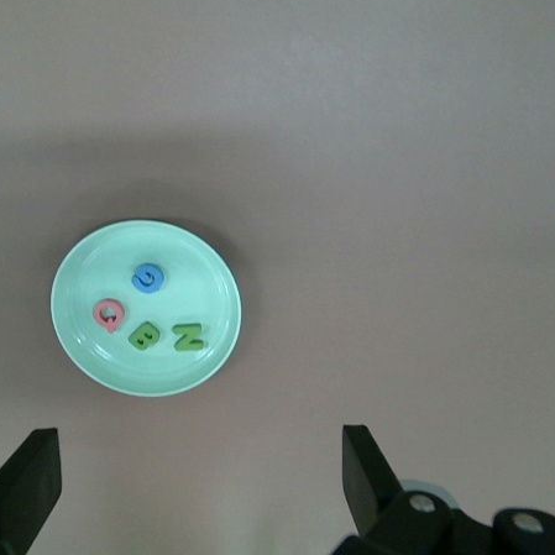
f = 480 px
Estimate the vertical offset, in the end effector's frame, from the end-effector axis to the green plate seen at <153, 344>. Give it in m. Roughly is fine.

Go 0.08 m down.

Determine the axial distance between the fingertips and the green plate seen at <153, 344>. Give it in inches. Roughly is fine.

Around 14 in to go.

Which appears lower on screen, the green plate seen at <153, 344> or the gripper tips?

The gripper tips are lower in the image.

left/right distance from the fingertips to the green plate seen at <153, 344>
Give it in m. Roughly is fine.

I'd say 0.07 m to the left.

